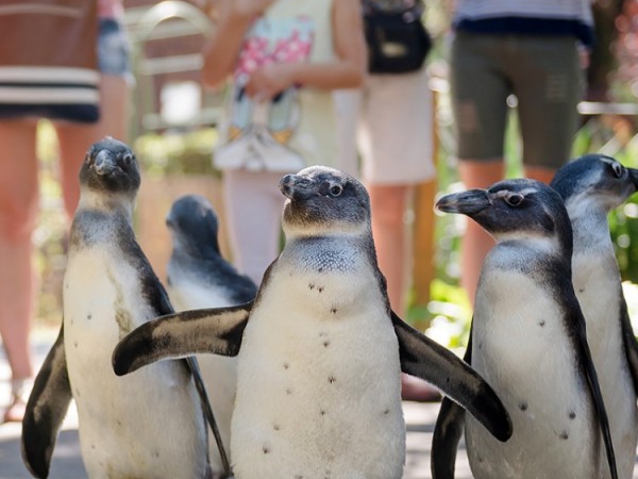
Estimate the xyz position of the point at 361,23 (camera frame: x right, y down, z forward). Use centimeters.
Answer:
(13, -68, 481)

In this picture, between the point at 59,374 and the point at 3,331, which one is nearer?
the point at 59,374

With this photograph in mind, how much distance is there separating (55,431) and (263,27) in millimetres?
1924

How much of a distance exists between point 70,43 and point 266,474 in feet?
8.02

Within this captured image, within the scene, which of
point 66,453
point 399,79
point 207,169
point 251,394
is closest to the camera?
point 251,394

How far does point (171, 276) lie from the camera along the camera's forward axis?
362 centimetres

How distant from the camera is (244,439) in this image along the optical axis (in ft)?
9.49

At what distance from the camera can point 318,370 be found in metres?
2.82

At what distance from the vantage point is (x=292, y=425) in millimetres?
2830

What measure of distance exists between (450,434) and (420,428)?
5.95 ft

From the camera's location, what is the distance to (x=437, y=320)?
750 centimetres

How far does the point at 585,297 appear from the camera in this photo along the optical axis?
127 inches

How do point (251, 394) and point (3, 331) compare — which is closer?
point (251, 394)

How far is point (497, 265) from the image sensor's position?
3.02 m

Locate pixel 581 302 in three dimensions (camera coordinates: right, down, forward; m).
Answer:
(0.55, 0.13, 3.21)

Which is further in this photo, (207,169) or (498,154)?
(207,169)

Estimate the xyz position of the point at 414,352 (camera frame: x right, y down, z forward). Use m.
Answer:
(0.18, 0.22, 2.91)

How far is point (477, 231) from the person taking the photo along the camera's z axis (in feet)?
17.6

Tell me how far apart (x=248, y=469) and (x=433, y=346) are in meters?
0.42

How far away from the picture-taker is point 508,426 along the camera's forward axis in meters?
2.87

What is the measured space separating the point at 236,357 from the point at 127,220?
0.39 meters

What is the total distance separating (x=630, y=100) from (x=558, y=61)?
7.67 m

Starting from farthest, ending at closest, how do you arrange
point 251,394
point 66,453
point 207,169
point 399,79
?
point 207,169
point 399,79
point 66,453
point 251,394
